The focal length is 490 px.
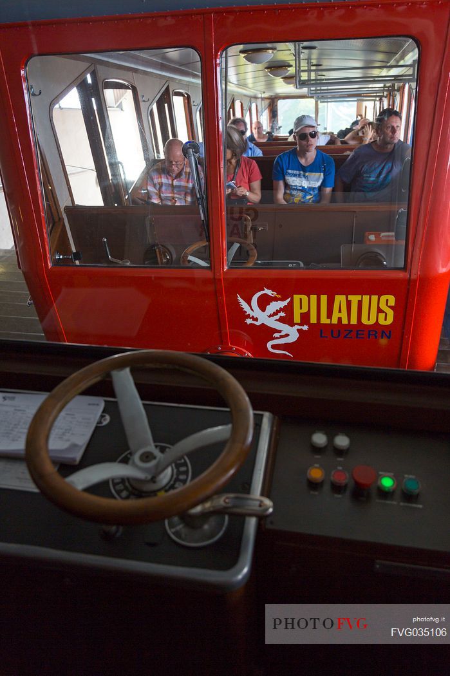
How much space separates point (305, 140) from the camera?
239 cm

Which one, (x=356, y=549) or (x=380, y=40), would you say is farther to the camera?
(x=380, y=40)

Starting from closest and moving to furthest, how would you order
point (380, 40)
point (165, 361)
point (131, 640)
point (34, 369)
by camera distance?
point (165, 361)
point (131, 640)
point (34, 369)
point (380, 40)

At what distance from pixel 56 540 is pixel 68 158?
1998mm

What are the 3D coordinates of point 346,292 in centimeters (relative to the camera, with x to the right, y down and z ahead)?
(57, -21, 231)

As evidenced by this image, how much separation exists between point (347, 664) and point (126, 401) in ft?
2.81

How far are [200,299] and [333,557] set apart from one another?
1.60 meters

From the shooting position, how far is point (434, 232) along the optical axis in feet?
6.94

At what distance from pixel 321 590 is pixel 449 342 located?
6.22 feet

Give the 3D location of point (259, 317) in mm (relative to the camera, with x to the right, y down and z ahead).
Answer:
(170, -104, 2428)

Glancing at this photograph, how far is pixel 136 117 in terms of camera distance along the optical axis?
95.3 inches

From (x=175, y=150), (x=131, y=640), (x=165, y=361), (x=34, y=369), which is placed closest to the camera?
(x=165, y=361)

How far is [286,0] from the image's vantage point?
6.17 feet

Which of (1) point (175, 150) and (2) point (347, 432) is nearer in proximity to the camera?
(2) point (347, 432)

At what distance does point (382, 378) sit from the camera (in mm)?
1209

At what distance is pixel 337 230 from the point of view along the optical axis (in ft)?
7.93

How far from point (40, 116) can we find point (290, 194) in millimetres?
1243

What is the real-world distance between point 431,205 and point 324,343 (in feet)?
2.62

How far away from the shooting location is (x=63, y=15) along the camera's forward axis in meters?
2.02

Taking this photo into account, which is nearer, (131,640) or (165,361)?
(165,361)

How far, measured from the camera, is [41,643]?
3.85ft

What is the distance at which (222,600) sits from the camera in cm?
94

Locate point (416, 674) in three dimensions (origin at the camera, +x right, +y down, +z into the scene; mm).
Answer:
(454, 796, 1155)
